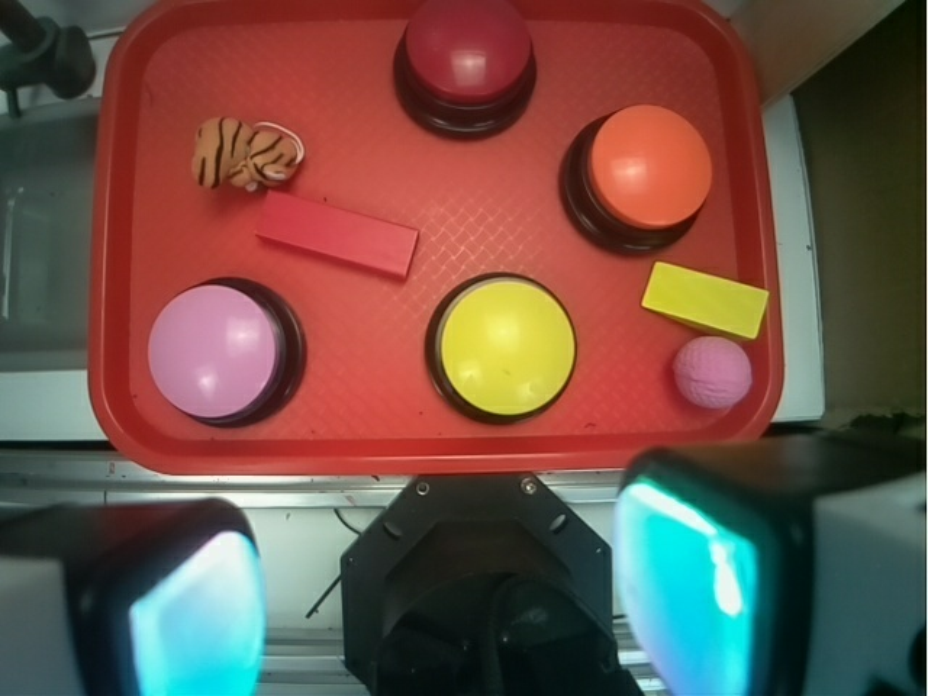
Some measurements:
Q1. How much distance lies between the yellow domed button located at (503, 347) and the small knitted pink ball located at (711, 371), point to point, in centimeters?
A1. 11.5 cm

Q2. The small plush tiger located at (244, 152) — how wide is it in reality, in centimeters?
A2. 3.2 cm

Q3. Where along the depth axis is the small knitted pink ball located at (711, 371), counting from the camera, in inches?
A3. 9.9 in

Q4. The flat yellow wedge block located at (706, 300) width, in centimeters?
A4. 3.1 cm

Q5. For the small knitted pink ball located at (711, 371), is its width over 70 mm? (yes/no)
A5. no

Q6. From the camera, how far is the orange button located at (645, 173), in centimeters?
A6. 25.5 cm

